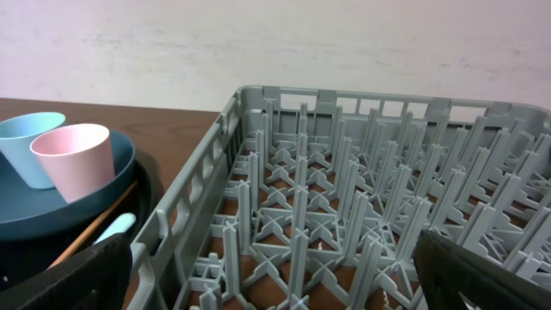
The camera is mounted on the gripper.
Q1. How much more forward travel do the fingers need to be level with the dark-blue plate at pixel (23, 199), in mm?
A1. 220 millimeters

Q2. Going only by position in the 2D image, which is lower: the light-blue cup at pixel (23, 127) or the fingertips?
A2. the fingertips

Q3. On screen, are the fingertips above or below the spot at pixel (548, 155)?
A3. below

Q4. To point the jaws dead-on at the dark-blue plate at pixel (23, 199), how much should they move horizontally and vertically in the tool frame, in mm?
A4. left by 316 millimeters / down by 126 millimeters

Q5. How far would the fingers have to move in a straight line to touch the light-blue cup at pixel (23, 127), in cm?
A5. 41.6 centimeters

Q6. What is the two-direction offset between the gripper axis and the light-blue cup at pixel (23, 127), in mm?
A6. left by 321 millimeters / down by 45 millimeters

